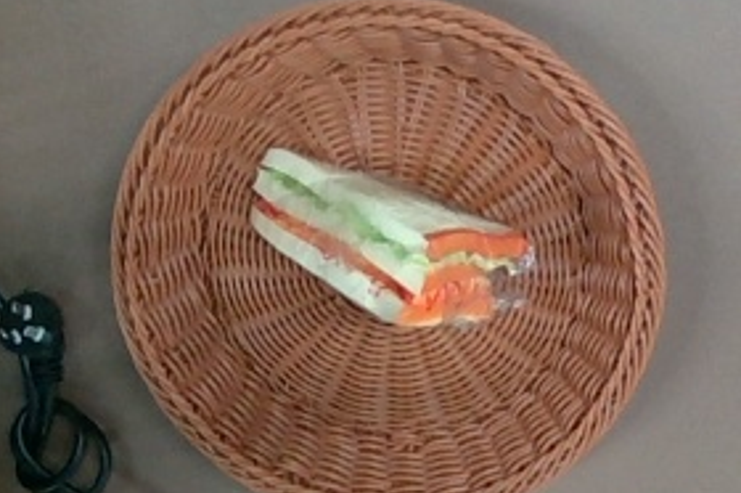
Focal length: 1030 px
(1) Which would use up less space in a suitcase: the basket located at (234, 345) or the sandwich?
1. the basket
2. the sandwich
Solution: 2.
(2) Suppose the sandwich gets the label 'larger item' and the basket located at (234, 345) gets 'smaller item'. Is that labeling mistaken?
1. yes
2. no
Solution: 1.
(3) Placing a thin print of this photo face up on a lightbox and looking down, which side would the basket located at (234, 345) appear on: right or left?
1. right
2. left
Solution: 2.
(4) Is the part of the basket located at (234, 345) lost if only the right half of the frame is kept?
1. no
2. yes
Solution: 2.
